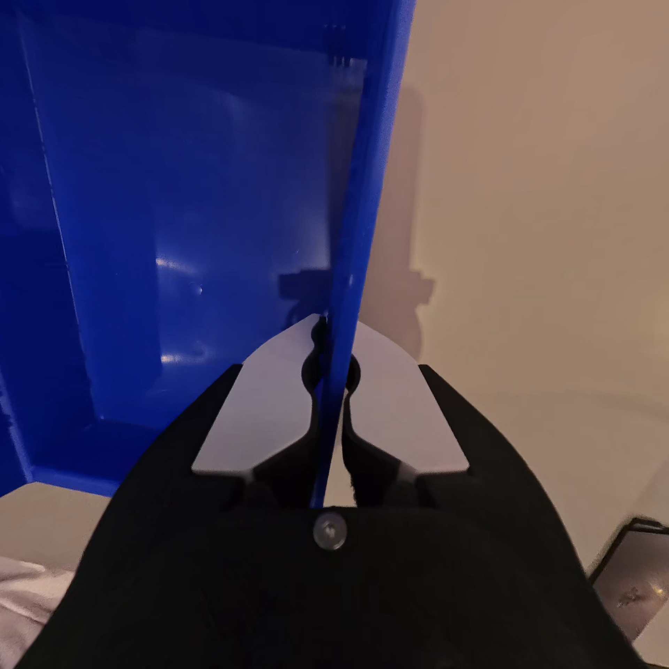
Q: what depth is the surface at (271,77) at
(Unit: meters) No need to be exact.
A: Roughly 0.14 meters.
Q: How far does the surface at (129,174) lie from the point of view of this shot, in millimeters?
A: Roughly 168 millimeters.
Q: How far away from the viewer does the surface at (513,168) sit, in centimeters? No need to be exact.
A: Roughly 15 centimeters.
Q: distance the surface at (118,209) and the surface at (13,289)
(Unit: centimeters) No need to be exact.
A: Roughly 8 centimeters.
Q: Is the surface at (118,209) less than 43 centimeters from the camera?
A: Yes.
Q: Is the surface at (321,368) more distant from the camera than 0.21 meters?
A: No.
